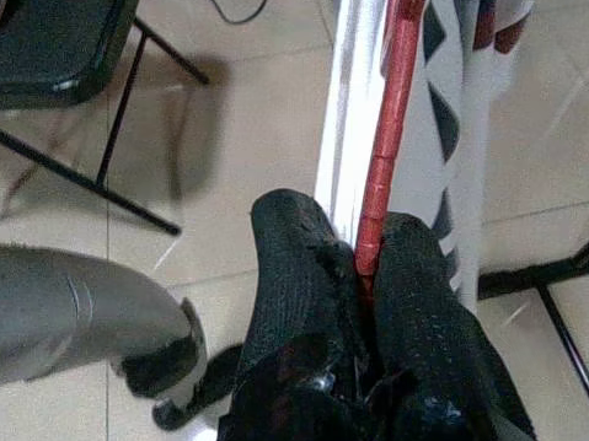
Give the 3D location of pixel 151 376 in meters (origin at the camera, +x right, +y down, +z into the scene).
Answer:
(-0.148, 0.162, 0.531)

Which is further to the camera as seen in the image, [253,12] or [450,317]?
[253,12]

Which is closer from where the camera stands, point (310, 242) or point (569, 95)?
point (310, 242)

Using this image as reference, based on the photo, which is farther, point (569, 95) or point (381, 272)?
point (569, 95)

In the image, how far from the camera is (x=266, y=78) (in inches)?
46.72

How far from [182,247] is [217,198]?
0.124 meters

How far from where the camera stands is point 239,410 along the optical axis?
2.45 inches

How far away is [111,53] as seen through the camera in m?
0.758

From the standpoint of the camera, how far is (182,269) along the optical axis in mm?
969

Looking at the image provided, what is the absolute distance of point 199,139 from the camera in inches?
44.30

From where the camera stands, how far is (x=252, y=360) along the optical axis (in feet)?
0.212

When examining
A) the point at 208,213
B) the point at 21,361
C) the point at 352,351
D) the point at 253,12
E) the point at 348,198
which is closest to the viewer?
the point at 352,351

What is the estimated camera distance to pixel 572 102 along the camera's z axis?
106.9cm

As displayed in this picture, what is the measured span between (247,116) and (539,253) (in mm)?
680

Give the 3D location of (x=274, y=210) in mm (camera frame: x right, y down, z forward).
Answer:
(-3, -2, 89)

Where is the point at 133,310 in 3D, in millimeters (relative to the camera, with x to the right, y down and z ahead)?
(-145, 81, 458)

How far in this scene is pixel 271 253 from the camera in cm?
7.8

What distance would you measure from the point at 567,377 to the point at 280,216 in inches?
33.17

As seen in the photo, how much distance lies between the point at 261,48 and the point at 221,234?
52.8cm

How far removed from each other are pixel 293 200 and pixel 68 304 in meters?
0.341

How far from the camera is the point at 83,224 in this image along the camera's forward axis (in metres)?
1.048

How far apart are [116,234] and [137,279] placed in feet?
1.893

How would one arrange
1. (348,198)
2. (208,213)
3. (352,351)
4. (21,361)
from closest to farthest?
(352,351) → (348,198) → (21,361) → (208,213)
